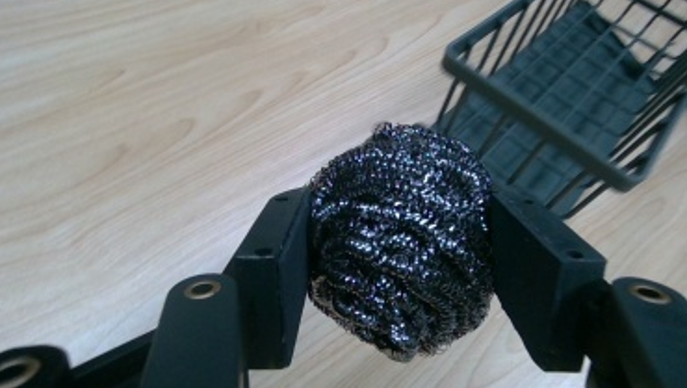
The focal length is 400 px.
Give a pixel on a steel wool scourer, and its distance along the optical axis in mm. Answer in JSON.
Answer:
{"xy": [400, 238], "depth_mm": 87}

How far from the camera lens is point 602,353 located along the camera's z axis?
0.213ft

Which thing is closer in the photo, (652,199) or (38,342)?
(38,342)

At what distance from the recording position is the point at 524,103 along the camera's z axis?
151mm

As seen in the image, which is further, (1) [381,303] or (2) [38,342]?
(2) [38,342]

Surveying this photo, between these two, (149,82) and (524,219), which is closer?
(524,219)

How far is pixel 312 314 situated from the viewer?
20.7cm

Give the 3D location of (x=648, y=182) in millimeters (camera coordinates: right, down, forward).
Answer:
(219, -8, 278)

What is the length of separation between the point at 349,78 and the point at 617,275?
0.22 m

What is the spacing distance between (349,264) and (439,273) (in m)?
0.02

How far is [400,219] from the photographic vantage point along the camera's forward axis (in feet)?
0.29

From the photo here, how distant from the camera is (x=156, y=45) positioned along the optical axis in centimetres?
29.1

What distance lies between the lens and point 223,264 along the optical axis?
8.45 inches

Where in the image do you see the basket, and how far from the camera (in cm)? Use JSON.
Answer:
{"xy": [580, 84], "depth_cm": 28.9}

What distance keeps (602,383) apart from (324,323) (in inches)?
6.08

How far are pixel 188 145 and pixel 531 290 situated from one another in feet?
0.73

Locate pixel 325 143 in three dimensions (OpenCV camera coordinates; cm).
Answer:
(-1.1, -3.3, 26.2)

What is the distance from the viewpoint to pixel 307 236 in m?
0.10

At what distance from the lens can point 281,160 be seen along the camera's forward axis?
25.3 centimetres
